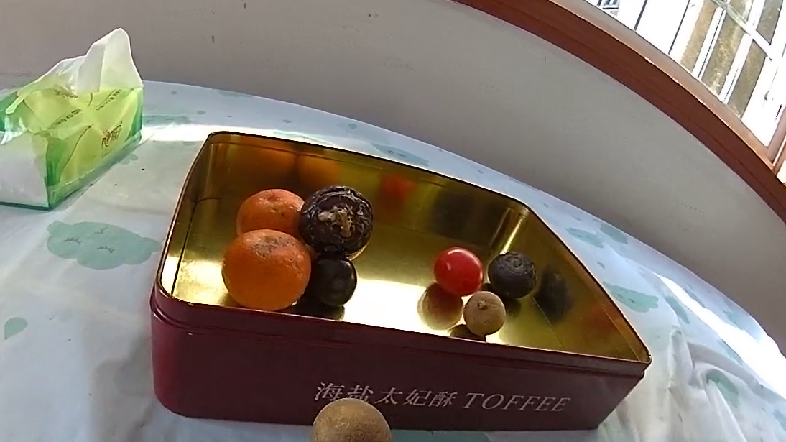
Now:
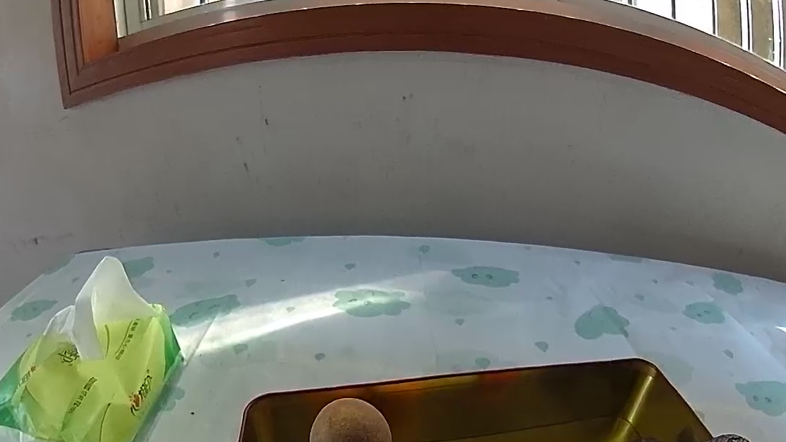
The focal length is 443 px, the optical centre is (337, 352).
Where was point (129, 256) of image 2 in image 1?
hidden
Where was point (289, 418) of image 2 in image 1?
[236, 158]
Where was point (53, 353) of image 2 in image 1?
[49, 88]
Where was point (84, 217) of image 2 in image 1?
[45, 58]
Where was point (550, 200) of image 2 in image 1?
[469, 130]
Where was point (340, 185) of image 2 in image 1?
[289, 71]
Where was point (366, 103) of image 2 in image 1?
[334, 10]
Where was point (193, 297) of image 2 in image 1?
[149, 112]
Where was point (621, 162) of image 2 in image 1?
[540, 116]
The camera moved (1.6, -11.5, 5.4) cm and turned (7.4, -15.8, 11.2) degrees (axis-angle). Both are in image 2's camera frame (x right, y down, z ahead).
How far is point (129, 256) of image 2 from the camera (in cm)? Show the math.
Same point in image 1: hidden, so can't triangulate
Depth by eye ~ 50.5 cm
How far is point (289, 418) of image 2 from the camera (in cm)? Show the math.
Same point in image 1: (236, 158)
Lens distortion: too large to triangulate
Depth by eye ~ 22.6 cm
